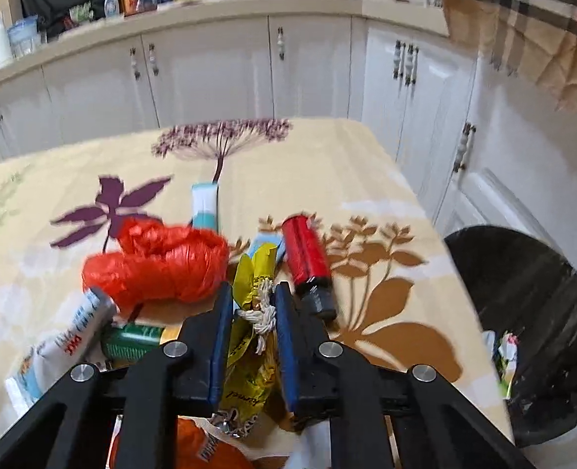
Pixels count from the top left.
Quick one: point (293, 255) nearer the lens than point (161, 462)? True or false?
False
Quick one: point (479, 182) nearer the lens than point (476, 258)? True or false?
False
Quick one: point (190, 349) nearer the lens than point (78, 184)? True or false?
True
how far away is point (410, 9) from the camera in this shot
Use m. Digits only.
0.574
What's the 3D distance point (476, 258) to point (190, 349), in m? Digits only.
0.397
